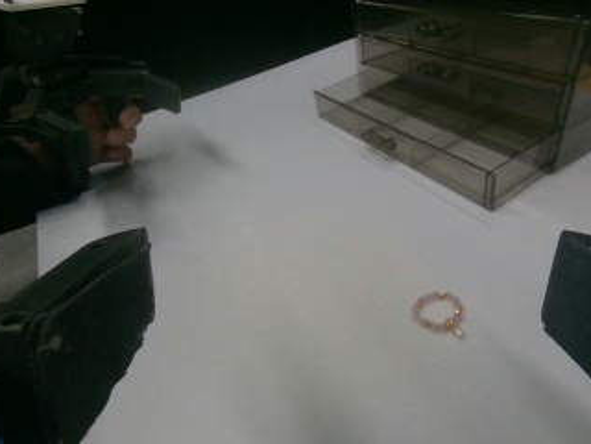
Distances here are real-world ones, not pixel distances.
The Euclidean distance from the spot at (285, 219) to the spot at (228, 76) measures 14.4 inches.
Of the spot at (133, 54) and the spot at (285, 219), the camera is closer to the spot at (285, 219).
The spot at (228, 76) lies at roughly 23.4 inches from the camera.
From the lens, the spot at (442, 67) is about 13.3 inches away.
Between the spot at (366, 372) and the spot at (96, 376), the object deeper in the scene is the spot at (366, 372).
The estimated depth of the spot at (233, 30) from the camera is 22.6 inches.
